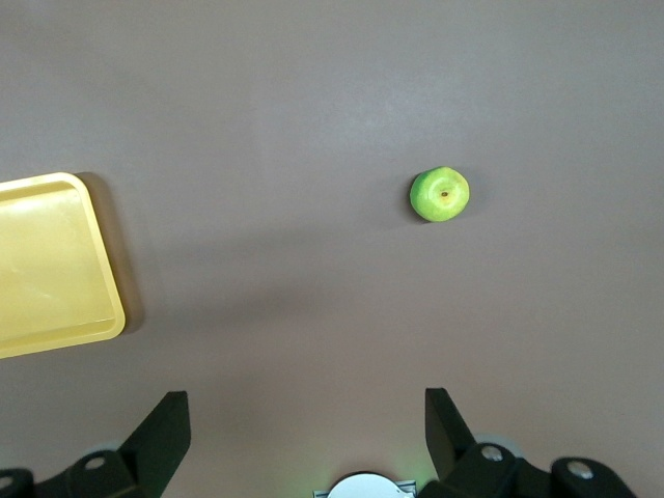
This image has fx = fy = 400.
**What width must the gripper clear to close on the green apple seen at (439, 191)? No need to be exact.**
Approx. 3 inches.

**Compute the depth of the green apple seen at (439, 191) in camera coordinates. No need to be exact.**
Approx. 22 inches.

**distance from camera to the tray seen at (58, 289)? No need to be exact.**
Approx. 25 inches.

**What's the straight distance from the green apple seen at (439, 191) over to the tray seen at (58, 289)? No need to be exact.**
Approx. 24 inches.

